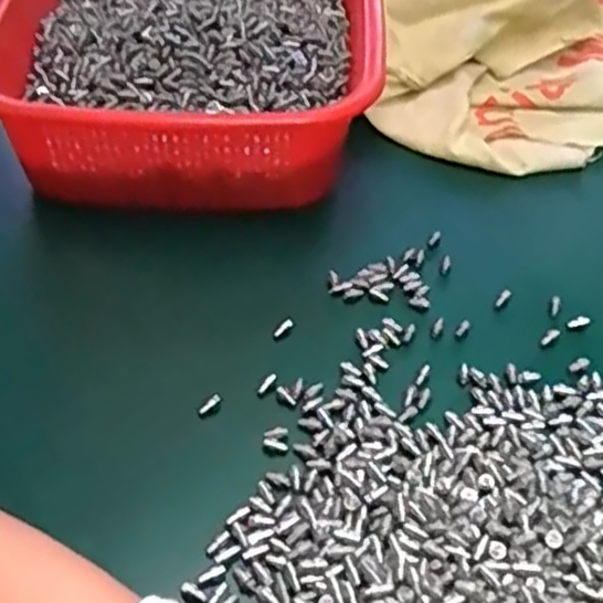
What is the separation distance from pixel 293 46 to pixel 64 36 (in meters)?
0.128

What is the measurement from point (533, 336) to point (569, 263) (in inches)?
2.21

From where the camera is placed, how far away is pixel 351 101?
367 millimetres

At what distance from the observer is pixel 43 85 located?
0.435 m

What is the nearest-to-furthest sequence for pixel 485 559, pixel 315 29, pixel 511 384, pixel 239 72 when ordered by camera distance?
1. pixel 485 559
2. pixel 511 384
3. pixel 239 72
4. pixel 315 29

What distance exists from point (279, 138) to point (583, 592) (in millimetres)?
227

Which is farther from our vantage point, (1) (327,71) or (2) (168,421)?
(2) (168,421)

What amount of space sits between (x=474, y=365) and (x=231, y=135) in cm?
15.2

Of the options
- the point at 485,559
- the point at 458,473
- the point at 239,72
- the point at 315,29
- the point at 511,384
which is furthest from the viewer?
the point at 315,29

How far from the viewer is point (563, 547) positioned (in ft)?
0.927

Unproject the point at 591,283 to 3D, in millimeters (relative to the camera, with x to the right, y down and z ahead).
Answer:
(141, -9, 384)

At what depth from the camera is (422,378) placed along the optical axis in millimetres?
344

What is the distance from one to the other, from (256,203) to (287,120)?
6.4cm

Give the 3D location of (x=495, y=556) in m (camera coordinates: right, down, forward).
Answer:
(0.068, 0.089, 0.279)

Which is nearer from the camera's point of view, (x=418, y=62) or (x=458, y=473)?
(x=458, y=473)

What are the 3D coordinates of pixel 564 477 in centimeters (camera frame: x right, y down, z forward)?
(10.2, 6.8, 30.9)

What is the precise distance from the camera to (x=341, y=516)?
0.963 feet

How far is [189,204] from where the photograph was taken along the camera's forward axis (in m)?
0.412

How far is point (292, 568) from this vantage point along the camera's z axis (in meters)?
0.281

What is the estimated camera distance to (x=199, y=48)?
420 millimetres

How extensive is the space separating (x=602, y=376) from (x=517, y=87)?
224 millimetres

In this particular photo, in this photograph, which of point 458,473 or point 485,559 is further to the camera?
point 458,473

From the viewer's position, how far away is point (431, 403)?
0.334 metres
